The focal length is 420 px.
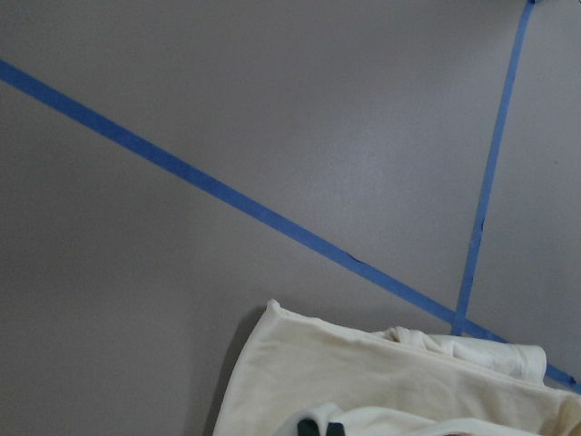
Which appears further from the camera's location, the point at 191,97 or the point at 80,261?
the point at 191,97

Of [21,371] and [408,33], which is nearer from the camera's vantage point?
[21,371]

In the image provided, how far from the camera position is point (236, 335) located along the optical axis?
239 millimetres

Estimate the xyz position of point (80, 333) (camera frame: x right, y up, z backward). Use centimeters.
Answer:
(-10.4, -5.6, -20.9)

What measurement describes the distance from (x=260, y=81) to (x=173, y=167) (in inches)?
3.45

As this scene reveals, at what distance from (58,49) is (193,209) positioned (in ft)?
0.382

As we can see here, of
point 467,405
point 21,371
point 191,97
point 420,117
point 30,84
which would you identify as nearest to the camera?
point 21,371

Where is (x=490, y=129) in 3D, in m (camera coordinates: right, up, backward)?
(0.173, 0.079, -0.366)

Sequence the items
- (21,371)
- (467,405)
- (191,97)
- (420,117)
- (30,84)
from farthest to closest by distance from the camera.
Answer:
(420,117)
(467,405)
(191,97)
(30,84)
(21,371)

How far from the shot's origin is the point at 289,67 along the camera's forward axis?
296 millimetres

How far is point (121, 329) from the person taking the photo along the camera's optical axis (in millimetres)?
217

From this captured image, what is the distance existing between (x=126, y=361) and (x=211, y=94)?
164mm

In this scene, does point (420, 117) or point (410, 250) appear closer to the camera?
point (410, 250)

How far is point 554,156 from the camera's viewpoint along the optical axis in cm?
39.4

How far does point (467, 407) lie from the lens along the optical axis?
28.4 cm

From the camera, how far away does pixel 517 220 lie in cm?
35.4

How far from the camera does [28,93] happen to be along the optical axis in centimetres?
22.4

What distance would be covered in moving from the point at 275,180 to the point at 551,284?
254 mm

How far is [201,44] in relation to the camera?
273 millimetres

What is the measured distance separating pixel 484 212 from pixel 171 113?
0.821 ft

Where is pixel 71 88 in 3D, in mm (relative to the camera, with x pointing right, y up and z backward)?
(-122, 73, -233)

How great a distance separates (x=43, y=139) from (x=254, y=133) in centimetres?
11.9

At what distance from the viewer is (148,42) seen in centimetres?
25.8
